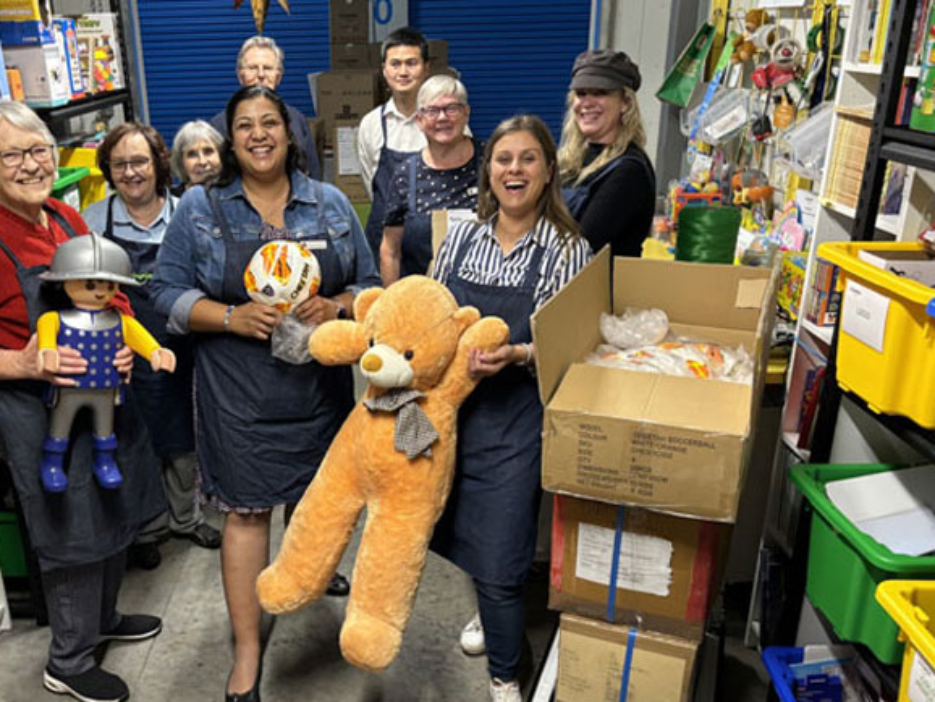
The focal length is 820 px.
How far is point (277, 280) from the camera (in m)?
1.851
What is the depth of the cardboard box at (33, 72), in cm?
277.3
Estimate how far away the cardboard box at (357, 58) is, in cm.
519.5
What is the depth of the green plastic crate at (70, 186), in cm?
318.8
